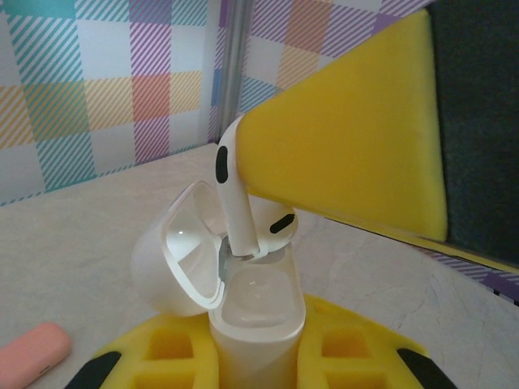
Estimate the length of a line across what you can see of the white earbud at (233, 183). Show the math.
True size ~ 2.7 cm
Edges: (227, 129), (242, 255)
Apparent size = sqrt((242 - 227)**2 + (255 - 129)**2) = 127 px
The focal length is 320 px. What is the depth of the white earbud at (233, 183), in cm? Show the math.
Distance from the camera = focal length * true size / apparent size = 320 * 2.7 / 127 = 6.8 cm
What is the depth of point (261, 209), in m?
0.094
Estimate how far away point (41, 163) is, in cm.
51.3
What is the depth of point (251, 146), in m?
0.063
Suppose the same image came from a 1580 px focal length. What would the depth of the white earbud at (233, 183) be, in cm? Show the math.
Distance from the camera = focal length * true size / apparent size = 1580 * 2.7 / 127 = 33.6 cm
